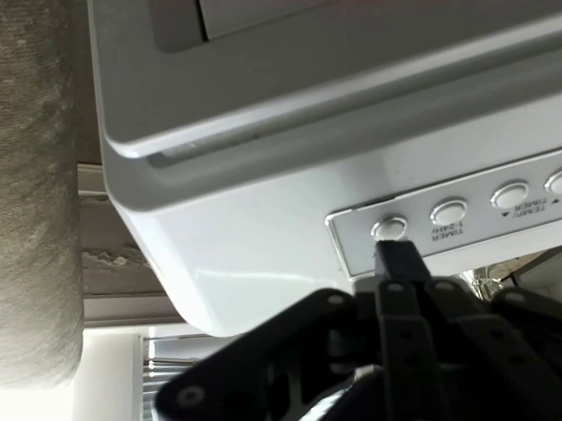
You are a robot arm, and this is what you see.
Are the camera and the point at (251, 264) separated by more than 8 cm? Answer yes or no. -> yes
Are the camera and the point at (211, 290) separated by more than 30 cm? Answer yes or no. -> no
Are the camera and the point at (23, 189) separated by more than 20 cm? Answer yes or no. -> yes
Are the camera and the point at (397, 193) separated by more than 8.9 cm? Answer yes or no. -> yes
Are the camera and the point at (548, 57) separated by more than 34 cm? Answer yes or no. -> no
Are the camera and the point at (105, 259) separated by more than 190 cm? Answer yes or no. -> no
